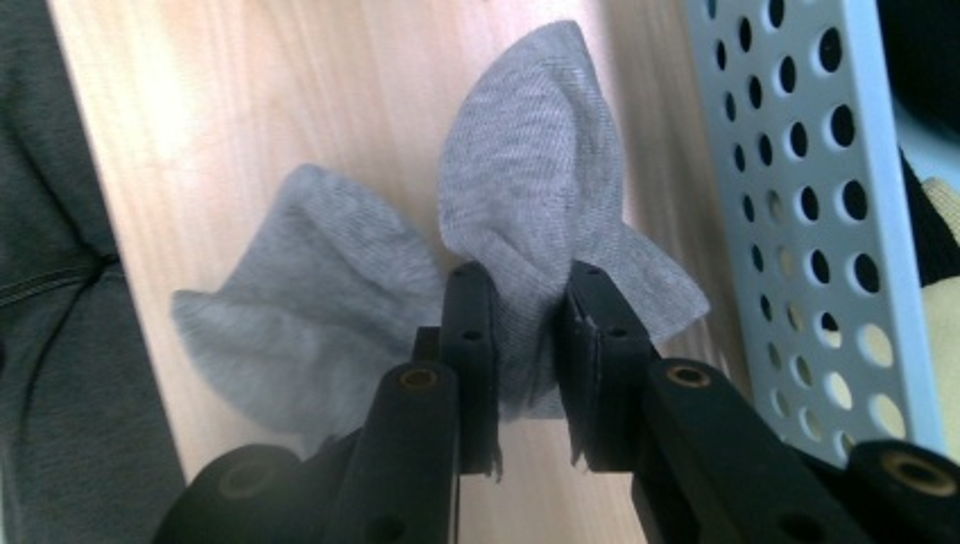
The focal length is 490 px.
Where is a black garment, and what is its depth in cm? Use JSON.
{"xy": [89, 456], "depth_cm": 27.0}
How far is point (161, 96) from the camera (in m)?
0.173
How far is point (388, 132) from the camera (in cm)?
17.1
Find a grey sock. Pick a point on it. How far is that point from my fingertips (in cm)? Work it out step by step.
Where the fingertips would meet: pixel (518, 300), depth: about 11.2 cm
Grey sock: pixel (297, 334), depth: about 13.4 cm
Forward = object depth - fingertip depth = 13.4 - 11.2 = 2.2 cm
Right of the fingertips: about -5.8 cm
Down from the fingertips: about 1.1 cm
Total distance = sqrt(forward^2 + right^2 + down^2) = sqrt(2.2^2 + (-5.8)^2 + 1.1^2) = 6.3 cm
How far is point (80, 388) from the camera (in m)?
0.274
